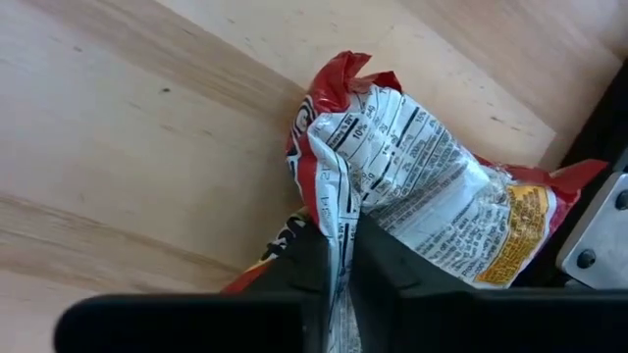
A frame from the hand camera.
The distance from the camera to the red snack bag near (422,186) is 101 mm.
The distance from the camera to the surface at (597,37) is 144 mm.
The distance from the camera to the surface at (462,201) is 102 mm.
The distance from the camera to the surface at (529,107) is 145 mm.
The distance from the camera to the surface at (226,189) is 120 mm.
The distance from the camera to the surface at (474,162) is 104 mm.
